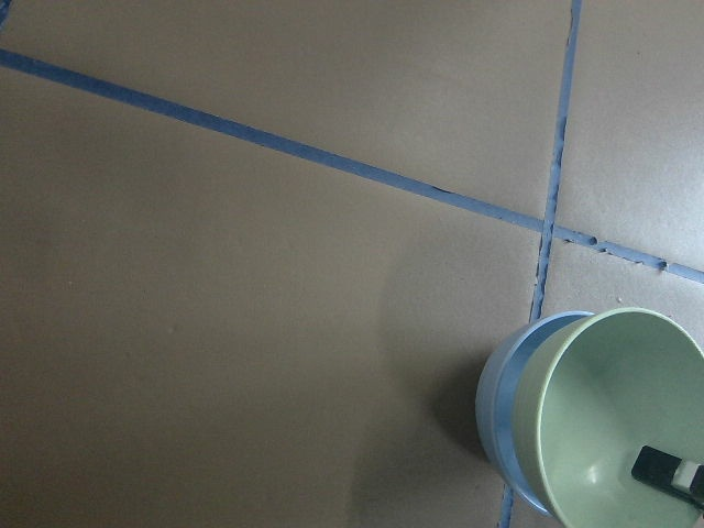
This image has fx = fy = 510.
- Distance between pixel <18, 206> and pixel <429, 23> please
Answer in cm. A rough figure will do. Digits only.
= 31
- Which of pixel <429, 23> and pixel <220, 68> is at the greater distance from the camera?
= pixel <429, 23>
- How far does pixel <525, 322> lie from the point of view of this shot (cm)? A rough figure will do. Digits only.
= 39
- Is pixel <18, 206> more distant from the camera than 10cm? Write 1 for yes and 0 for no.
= 1
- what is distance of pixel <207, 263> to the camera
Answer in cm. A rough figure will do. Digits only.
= 32
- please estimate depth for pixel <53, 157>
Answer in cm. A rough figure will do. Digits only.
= 30
